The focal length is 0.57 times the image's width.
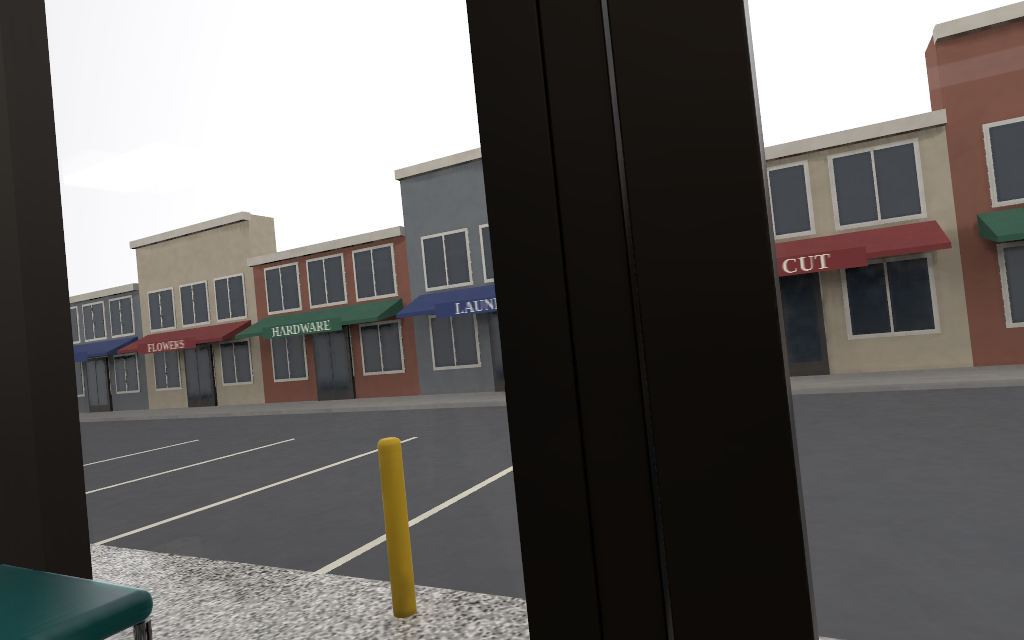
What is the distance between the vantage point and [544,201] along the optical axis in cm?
36.7

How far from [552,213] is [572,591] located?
0.233 meters

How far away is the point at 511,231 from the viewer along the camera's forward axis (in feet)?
1.241

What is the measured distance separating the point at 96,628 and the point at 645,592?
0.319 meters

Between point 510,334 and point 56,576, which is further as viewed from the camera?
point 56,576

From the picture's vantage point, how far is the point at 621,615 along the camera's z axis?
1.156ft

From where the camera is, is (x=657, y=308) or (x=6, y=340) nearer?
(x=657, y=308)

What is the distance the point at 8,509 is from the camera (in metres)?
0.735

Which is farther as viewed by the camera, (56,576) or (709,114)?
(56,576)

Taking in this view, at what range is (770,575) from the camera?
30.0cm

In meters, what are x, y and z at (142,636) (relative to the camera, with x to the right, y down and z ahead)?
(-0.230, 0.197, 0.369)

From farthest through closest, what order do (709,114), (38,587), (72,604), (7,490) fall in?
(7,490), (38,587), (72,604), (709,114)

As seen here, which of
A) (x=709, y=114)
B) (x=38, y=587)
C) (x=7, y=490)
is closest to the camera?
(x=709, y=114)

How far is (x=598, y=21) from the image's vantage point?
0.350 metres

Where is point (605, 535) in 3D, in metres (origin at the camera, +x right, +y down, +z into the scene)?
(0.056, 0.129, 0.356)

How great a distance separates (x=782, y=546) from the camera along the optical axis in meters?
0.297

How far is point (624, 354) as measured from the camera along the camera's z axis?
34.8cm

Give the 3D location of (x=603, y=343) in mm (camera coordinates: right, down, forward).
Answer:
(54, 14, 353)

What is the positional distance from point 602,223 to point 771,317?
109 mm

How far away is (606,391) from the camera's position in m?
0.353

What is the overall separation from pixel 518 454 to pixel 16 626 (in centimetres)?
30.1

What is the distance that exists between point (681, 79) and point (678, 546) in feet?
0.818
